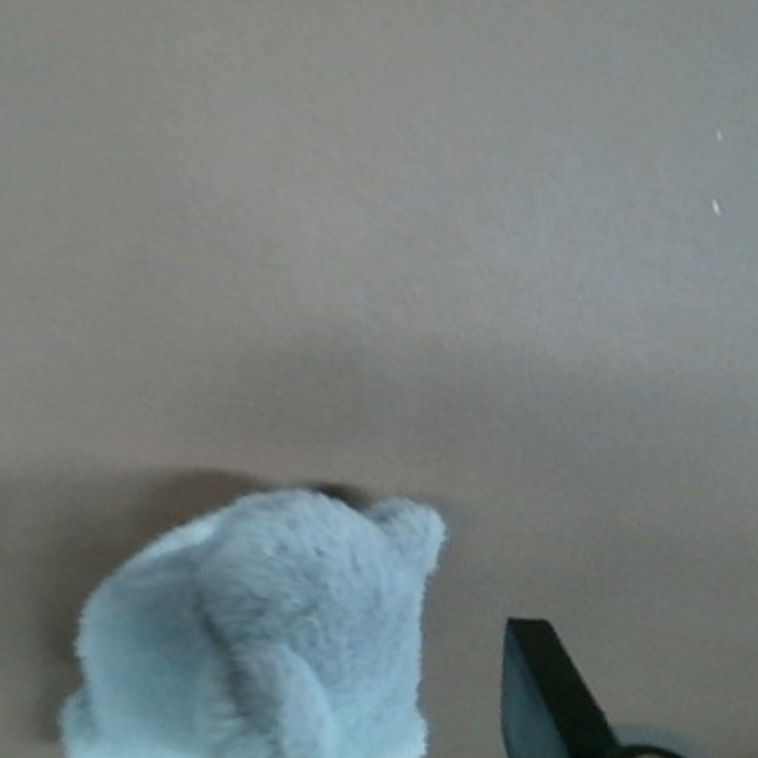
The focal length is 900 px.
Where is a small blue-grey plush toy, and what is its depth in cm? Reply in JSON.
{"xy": [249, 650], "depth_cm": 20.2}
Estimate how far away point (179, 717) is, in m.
0.206
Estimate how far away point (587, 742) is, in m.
0.114
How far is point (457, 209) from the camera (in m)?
0.285
